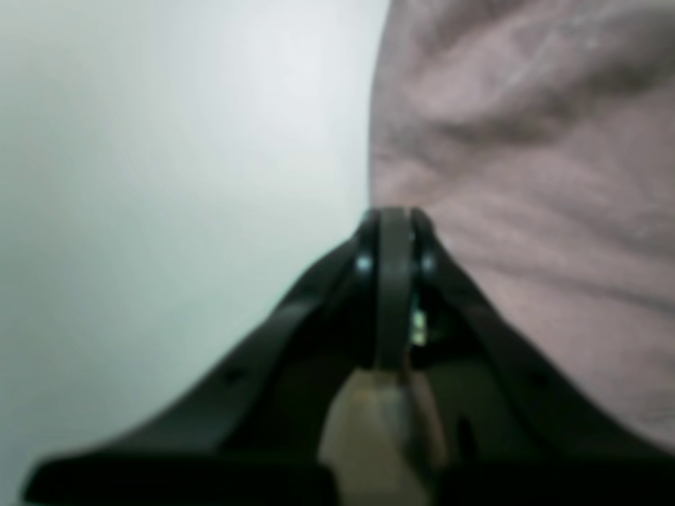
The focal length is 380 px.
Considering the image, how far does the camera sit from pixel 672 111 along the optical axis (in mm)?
114

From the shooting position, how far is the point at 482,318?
74 millimetres

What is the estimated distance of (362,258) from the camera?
94 millimetres

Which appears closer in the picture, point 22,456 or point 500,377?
point 500,377

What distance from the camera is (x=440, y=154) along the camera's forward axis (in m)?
0.118

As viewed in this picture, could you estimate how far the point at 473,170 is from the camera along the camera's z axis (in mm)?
119

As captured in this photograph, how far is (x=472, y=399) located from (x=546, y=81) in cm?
10.2

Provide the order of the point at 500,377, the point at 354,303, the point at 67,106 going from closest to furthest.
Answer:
the point at 500,377, the point at 354,303, the point at 67,106

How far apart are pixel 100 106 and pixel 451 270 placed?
120 mm

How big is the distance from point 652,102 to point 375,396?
13.6 centimetres

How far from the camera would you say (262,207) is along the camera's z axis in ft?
0.426

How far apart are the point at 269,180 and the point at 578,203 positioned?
0.338ft

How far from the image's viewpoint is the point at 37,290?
14.1 centimetres

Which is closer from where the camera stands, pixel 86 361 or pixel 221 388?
pixel 221 388

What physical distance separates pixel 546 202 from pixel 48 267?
0.168 metres

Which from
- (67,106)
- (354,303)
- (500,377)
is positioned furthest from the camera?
(67,106)

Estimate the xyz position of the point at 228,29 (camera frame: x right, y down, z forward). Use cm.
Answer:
(-3.3, -6.8, 12.3)

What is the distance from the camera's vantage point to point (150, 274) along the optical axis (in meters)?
0.137

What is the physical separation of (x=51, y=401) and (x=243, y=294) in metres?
0.080

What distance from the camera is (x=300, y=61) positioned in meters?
0.122

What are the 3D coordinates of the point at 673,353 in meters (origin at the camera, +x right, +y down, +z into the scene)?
(0.121, 0.037, 0.122)

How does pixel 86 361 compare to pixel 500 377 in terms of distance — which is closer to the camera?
pixel 500 377

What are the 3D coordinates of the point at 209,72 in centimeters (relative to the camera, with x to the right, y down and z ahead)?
(-3.9, -5.6, 12.5)
